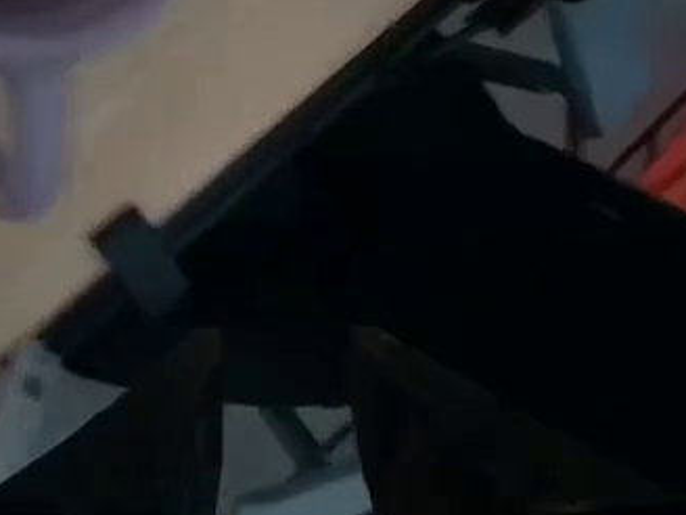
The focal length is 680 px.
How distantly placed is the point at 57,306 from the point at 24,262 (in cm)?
3.1

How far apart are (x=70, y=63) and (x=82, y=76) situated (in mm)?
120

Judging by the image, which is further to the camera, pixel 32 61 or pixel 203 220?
pixel 203 220

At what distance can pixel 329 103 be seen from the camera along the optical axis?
0.345 m

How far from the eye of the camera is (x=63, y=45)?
13.1 centimetres

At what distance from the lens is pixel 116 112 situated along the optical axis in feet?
0.869

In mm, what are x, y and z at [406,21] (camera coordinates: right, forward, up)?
(31, 352, 120)

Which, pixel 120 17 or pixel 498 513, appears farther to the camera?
pixel 120 17

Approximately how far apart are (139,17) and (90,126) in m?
0.134

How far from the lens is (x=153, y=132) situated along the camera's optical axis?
0.928 feet

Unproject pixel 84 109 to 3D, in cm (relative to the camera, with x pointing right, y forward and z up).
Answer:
(-10.2, 25.4, 5.8)

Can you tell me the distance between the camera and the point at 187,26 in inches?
10.59

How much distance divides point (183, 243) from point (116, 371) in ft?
0.252

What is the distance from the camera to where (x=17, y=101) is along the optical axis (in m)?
0.140

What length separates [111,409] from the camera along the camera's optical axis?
72mm

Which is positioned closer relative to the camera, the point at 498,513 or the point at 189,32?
the point at 498,513

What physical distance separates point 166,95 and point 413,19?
14.4cm

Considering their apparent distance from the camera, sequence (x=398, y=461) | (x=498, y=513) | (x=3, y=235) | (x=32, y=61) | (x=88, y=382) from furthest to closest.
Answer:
(x=88, y=382) → (x=3, y=235) → (x=32, y=61) → (x=398, y=461) → (x=498, y=513)

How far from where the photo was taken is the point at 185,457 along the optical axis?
0.068m

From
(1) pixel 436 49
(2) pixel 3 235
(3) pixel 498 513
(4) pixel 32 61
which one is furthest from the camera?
(1) pixel 436 49

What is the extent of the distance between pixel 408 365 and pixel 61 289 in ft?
0.779

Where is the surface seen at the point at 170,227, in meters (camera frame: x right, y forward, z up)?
(-0.082, 0.313, 0.014)

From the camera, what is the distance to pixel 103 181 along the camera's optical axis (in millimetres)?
276
